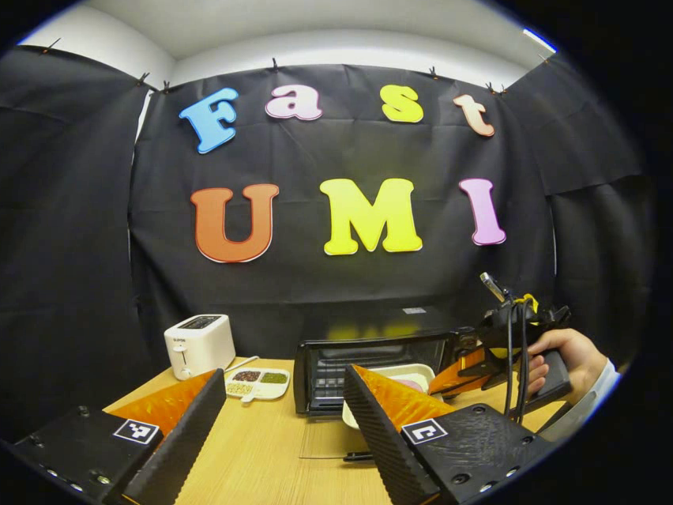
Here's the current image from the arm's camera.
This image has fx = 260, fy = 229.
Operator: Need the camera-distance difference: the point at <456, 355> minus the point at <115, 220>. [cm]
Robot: -18.1
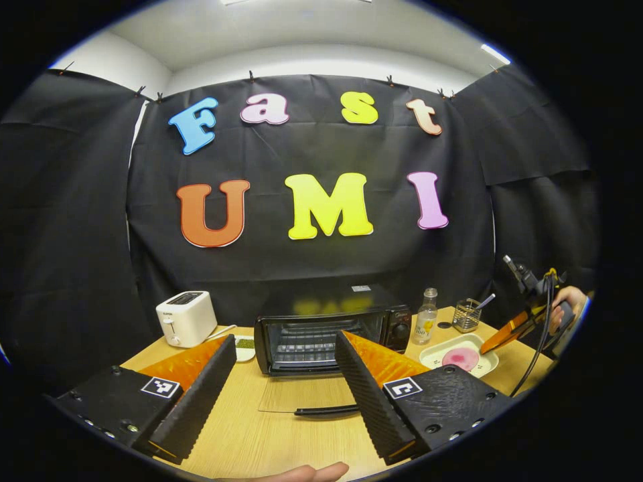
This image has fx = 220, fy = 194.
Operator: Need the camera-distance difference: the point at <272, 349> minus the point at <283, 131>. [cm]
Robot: -37.6
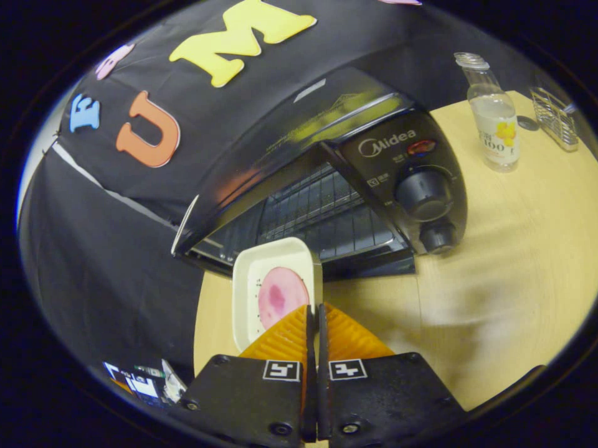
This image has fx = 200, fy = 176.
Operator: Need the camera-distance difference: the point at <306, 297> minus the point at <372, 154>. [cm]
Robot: 5.8
